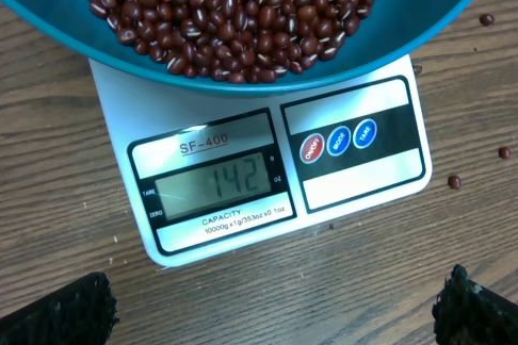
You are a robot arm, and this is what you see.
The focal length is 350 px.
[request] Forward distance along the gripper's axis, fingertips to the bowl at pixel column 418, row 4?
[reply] 0.064 meters ahead.
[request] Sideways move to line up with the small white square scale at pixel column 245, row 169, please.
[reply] Just about 0.018 meters left.
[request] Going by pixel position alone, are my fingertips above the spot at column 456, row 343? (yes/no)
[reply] Yes.
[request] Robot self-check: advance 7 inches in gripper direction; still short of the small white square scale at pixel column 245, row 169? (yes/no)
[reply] no
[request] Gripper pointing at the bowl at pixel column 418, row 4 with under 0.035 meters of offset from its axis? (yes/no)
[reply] no
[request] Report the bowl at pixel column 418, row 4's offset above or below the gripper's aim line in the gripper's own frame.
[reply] Move the gripper 0.072 meters up.
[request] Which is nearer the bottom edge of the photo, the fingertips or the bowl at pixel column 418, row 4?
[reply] The fingertips are closer to the bottom edge than the bowl at pixel column 418, row 4.
